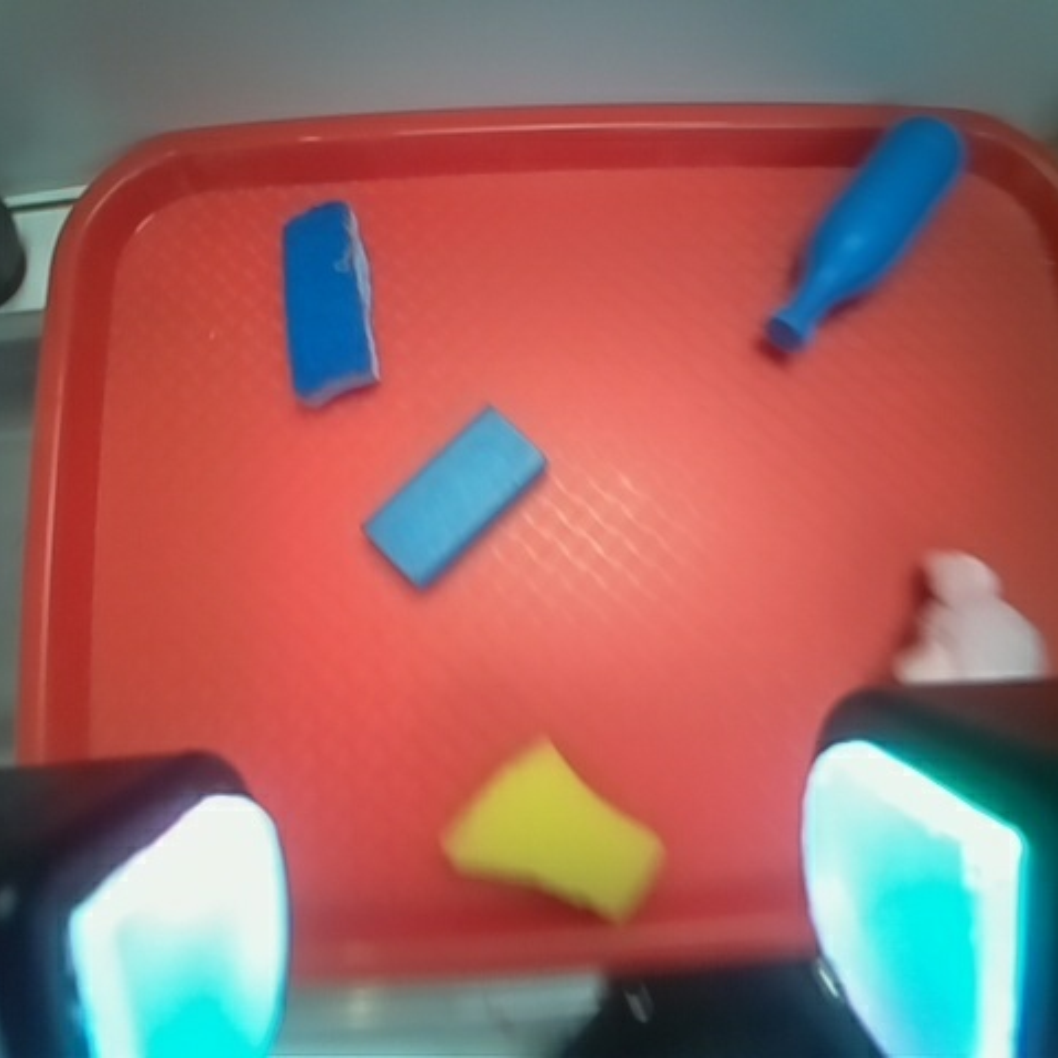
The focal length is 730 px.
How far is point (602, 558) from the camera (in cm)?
25.4
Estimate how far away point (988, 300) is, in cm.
28.0
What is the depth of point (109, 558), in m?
0.248
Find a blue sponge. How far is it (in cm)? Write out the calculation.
Pixel: (481, 472)
Opposite edges: (391, 560), (519, 433)
Size in the image = sqrt((519 - 391)^2 + (560 - 433)^2) = 180 px
Physical size ≈ 6.1 cm
Depth = focal length * physical size / size in the image = 730 * 6.1 / 180 = 24.7 cm
